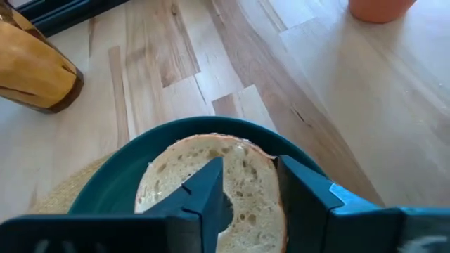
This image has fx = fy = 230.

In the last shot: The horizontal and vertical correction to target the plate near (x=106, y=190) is 105 millimetres to the left and 49 millimetres down.
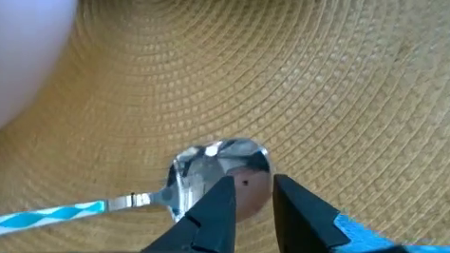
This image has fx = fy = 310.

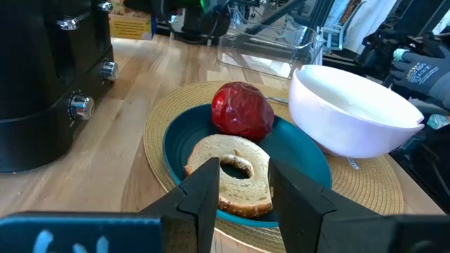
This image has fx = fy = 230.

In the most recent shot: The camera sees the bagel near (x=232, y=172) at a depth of 259 millimetres.
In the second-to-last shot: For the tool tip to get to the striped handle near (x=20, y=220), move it 117 millimetres to the left, 40 millimetres down and 37 millimetres forward.
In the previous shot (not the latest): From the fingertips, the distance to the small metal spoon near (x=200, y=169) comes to 38 millimetres.
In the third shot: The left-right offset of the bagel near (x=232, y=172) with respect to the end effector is 4 millimetres to the left.
